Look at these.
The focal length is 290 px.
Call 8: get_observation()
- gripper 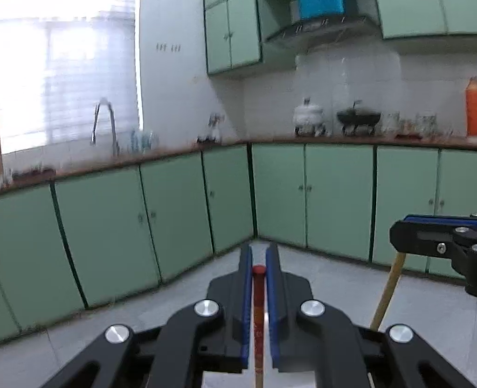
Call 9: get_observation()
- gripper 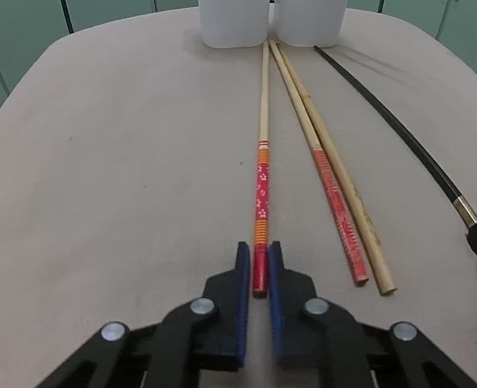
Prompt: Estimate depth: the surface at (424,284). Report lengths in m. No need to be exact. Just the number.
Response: 0.1

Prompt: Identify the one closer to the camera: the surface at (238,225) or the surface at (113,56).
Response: surface at (238,225)

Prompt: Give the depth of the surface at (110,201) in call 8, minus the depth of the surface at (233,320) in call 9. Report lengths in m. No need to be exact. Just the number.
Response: 1.3

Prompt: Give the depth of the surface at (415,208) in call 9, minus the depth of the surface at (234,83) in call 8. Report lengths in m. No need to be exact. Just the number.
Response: -2.5

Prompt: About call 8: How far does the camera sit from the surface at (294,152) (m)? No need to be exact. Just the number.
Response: 1.8

